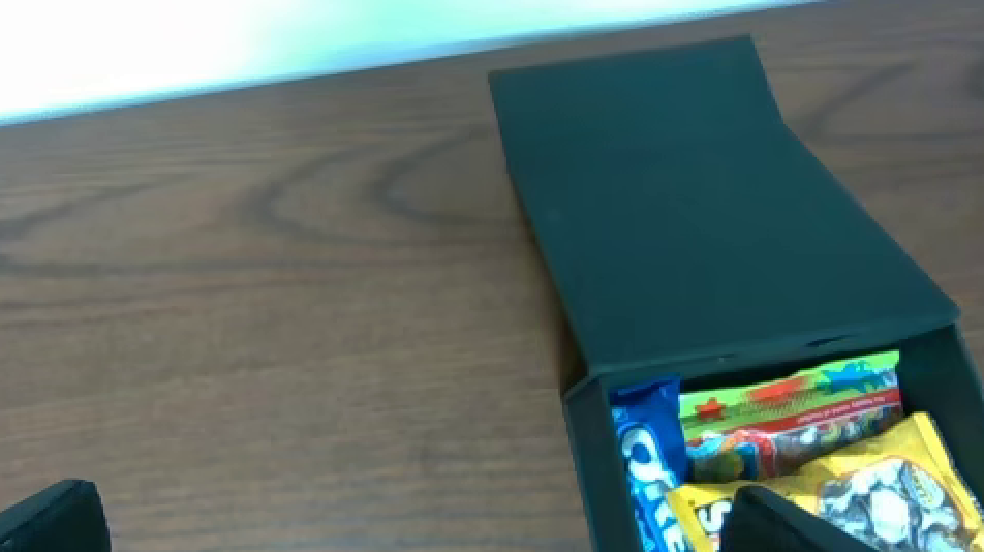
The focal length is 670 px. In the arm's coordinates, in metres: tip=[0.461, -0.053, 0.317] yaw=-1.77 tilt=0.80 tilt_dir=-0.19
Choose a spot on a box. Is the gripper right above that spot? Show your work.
Box: pixel (730, 273)
Going straight down, the gripper lands at: (410, 520)
Offset right in the picture ≈ 0.182 m
Offset up in the picture ≈ 0.133 m
Picture right, in the arm's axes = (cos(yaw), sin(yaw)) = (cos(-1.77), sin(-1.77)) = (-0.198, -0.980)
Picture up, in the arm's axes = (-sin(yaw), cos(yaw)) = (0.980, -0.198)
Move = offset right × picture right + offset up × picture up = 0.182 × (-0.198, -0.980) + 0.133 × (0.980, -0.198) = (0.094, -0.205) m
Target = tip + move = (0.461, -0.053) + (0.094, -0.205) = (0.555, -0.258) m
Length of the move = √(0.094² + (-0.205)²) = 0.226 m
Lined up (within 0.02 m)? 0.226 ≥ 0.02, so no
